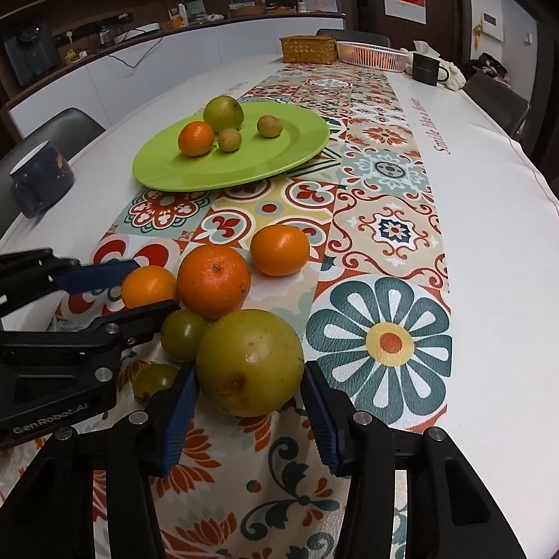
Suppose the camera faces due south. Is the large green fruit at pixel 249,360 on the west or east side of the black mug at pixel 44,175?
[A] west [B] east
A
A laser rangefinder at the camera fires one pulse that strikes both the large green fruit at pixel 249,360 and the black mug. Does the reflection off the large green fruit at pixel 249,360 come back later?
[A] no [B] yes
A
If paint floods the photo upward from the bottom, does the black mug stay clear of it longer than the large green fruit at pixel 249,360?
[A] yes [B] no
A
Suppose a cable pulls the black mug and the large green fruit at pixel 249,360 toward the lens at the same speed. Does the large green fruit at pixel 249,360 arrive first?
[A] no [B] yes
B
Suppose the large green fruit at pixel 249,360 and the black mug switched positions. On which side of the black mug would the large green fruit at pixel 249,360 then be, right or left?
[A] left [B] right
A
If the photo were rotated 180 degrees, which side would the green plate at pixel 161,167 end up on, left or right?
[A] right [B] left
A
